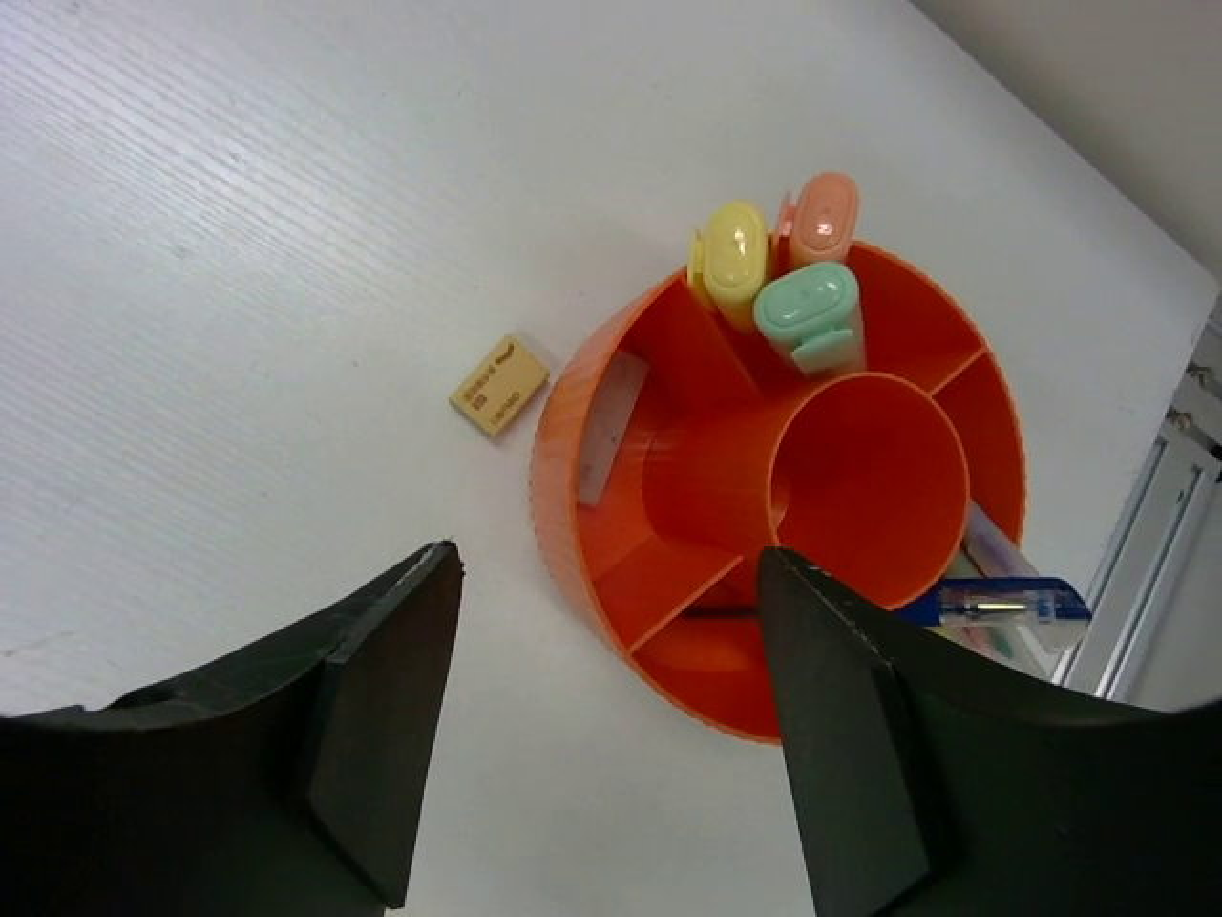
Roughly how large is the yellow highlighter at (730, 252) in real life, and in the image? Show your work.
Real size ≈ 2.5 cm
Opposite edges: (719, 309), (741, 202)
Apparent size = sqrt((741 - 719)^2 + (309 - 202)^2) = 109 px
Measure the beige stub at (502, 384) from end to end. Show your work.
Real size ≈ 3.3 cm
Opposite edges: (472, 419), (530, 352)
Apparent size = sqrt((530 - 472)^2 + (419 - 352)^2) = 89 px
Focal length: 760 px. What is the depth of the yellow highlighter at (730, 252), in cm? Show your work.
Distance = focal length * real size / apparent size = 760 * 2.5 / 109 = 17.4 cm
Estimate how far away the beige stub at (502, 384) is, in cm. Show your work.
Distance = focal length * real size / apparent size = 760 * 3.3 / 89 = 28.2 cm
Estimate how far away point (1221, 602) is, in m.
0.424
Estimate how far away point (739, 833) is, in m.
0.313
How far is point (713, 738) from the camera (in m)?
0.309
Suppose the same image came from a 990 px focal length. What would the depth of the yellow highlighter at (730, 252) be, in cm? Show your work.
Distance = focal length * real size / apparent size = 990 * 2.5 / 109 = 22.7 cm
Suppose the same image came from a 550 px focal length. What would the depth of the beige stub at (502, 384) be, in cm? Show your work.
Distance = focal length * real size / apparent size = 550 * 3.3 / 89 = 20.4 cm
